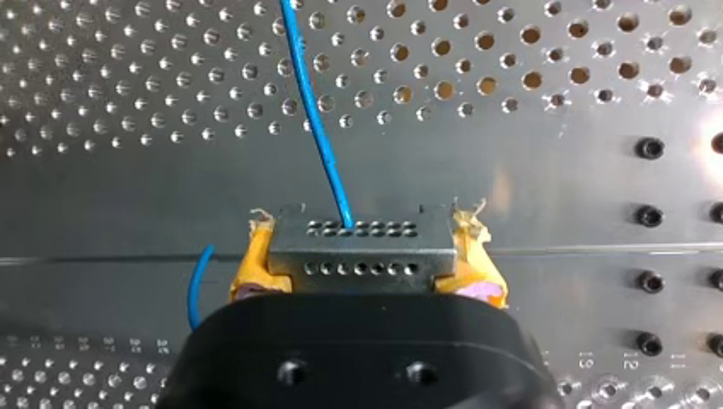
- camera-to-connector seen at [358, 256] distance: 124 mm
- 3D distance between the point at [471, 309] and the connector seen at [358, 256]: 43 mm
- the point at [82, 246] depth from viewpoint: 319 mm
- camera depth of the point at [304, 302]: 89 mm
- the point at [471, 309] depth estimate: 87 mm
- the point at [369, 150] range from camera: 259 mm
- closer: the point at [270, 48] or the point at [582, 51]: the point at [582, 51]
